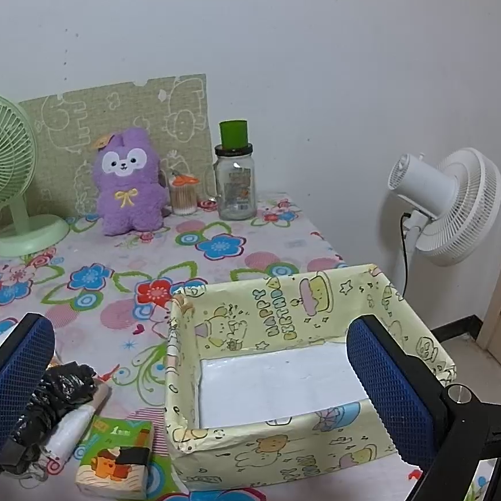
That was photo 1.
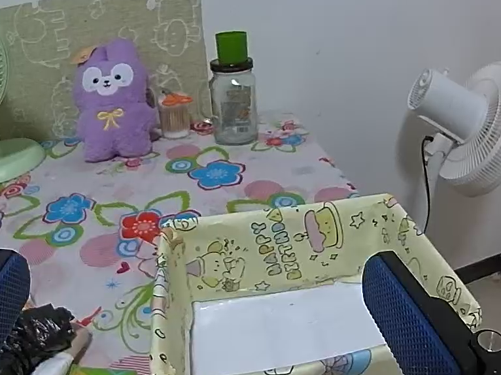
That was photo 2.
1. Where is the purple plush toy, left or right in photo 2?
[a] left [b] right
a
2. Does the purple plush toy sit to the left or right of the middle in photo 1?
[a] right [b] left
b
